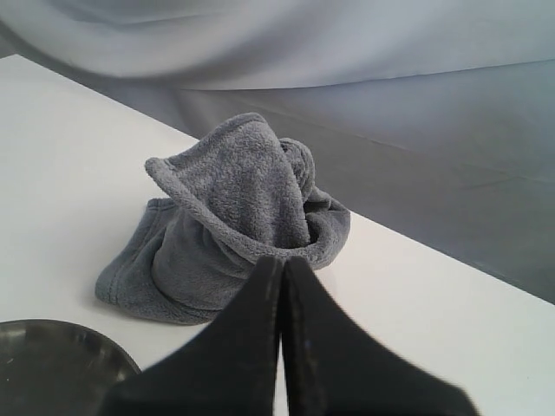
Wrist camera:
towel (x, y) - [230, 217]
